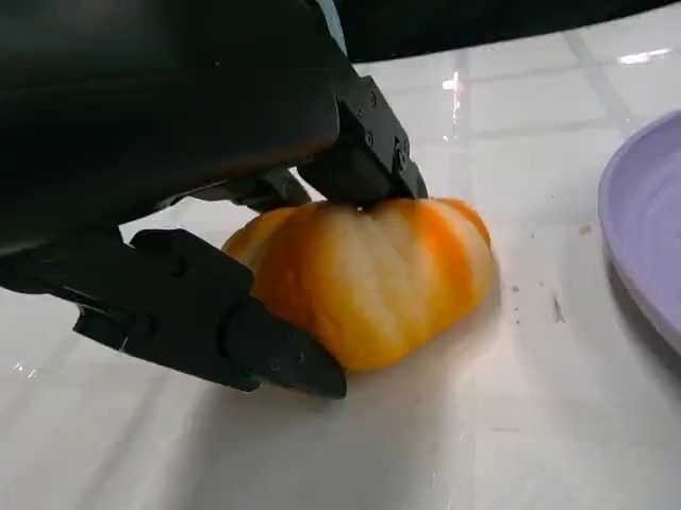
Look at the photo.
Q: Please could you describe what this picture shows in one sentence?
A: A black robotic gripper closes around an orange and cream-coloured item resembling a bread roll above a shiny white surface, with part of a round purple dish at the right.
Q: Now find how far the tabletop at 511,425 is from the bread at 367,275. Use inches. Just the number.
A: 2.4
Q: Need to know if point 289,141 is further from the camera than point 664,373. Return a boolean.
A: False
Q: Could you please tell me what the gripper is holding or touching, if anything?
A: The gripper is holding a rounded, orange and cream-coloured item that looks like a bread roll.
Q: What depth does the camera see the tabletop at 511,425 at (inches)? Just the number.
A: 4.9
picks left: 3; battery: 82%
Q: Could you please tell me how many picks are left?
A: There are 3 picks left.
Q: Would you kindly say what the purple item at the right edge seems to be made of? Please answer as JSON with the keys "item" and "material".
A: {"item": "purple item at the right edge", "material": "plastic, by the look of it"}
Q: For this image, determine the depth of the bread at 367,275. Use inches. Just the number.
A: 4.9
